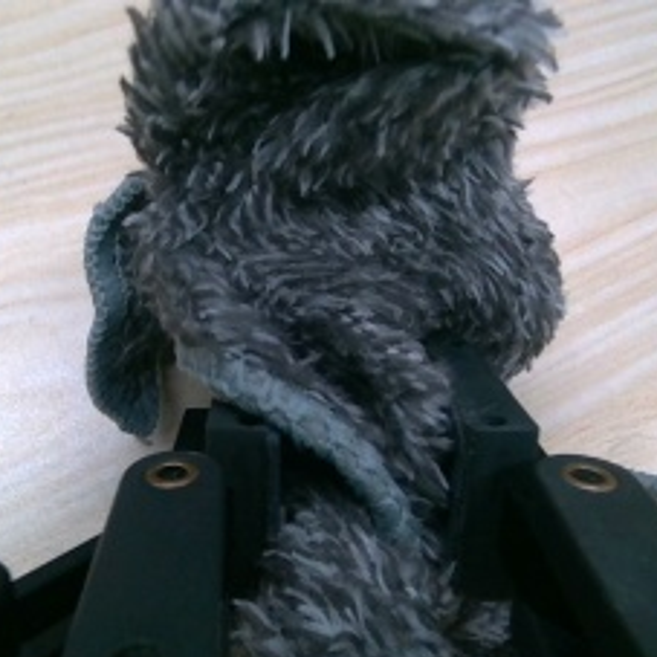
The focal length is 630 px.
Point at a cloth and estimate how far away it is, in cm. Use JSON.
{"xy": [331, 261], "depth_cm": 8.5}
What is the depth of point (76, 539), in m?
0.115
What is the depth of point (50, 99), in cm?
16.9
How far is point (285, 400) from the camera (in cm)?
7.8
